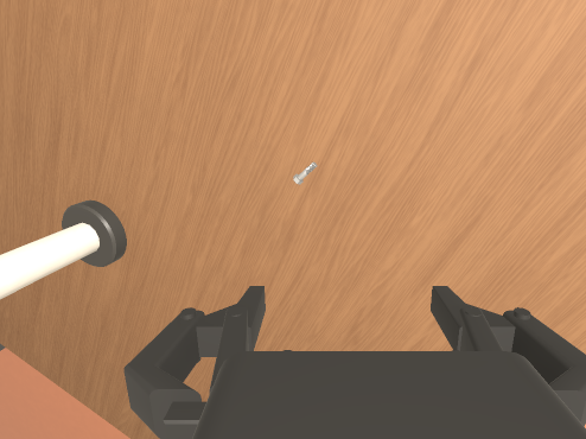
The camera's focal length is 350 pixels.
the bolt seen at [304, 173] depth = 341 millimetres
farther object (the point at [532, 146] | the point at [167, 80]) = The point at [167, 80]
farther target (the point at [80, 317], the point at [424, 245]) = The point at [80, 317]
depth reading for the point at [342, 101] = 310 millimetres
